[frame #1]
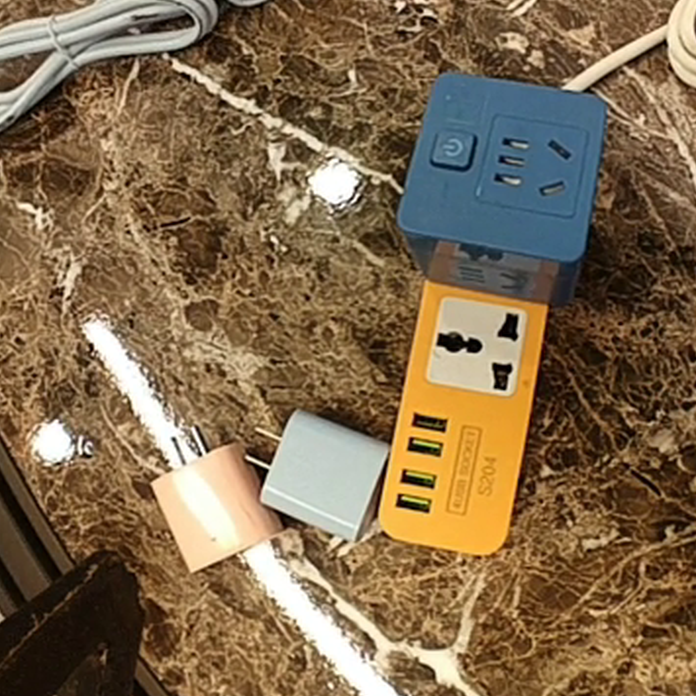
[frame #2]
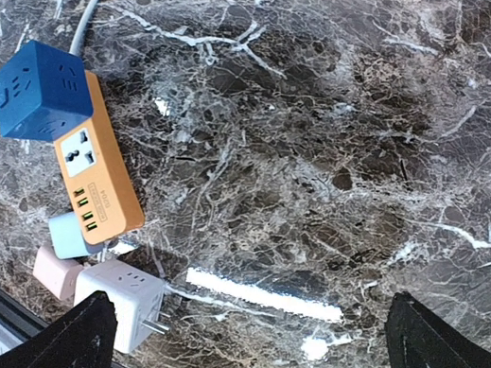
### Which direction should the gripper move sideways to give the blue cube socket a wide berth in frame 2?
right

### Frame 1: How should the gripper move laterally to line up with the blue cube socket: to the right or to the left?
right

